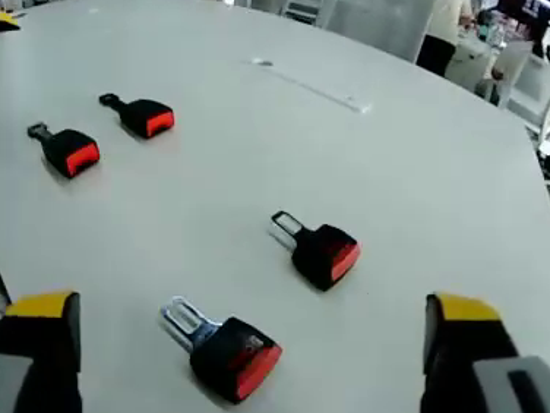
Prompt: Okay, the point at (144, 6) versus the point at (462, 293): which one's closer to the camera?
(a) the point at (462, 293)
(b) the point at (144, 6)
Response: a

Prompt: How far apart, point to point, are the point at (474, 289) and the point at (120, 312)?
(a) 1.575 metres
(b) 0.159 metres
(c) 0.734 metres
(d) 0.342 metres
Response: d

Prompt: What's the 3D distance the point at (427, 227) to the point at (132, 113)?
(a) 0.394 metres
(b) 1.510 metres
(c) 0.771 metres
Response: a

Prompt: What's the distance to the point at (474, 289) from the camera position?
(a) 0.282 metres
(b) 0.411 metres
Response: a

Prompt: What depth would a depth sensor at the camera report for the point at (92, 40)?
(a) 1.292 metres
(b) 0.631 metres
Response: b

